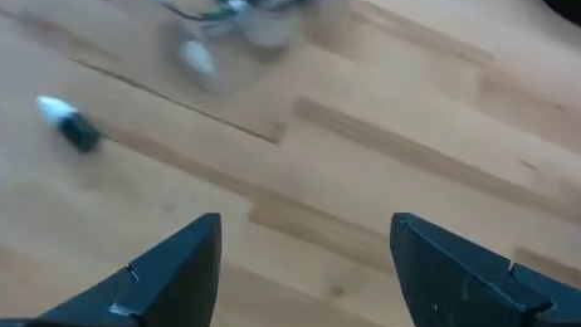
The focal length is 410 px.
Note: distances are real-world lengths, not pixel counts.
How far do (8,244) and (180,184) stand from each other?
0.376 feet

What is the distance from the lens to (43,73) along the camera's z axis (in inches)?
11.38

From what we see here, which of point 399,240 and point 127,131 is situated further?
point 127,131

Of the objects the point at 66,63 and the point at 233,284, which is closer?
the point at 233,284

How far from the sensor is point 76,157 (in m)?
0.28

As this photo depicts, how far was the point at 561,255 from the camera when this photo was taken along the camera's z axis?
0.30 m

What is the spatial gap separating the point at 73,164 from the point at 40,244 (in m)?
0.06

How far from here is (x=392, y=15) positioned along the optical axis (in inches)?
13.33

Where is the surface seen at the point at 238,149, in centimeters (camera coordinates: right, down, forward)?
(-3.7, -1.0, 29.1)

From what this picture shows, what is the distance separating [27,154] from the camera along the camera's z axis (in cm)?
27.2

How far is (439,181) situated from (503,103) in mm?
89

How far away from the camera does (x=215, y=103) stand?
298mm

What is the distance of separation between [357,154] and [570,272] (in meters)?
0.17

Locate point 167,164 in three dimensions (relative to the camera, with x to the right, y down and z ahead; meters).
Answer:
(-0.085, 0.000, 0.282)

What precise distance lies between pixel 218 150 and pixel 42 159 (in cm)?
11.9

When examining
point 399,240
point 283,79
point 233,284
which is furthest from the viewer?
point 283,79

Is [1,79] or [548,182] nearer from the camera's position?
[1,79]

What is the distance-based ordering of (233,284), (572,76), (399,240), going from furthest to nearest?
1. (572,76)
2. (233,284)
3. (399,240)

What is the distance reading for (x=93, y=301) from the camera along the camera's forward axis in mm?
61

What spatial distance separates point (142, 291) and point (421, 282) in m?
0.06

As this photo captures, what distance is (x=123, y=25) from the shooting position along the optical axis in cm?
30.7

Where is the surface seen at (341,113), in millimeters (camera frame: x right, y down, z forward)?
(38, -37, 309)

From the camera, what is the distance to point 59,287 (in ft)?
0.82
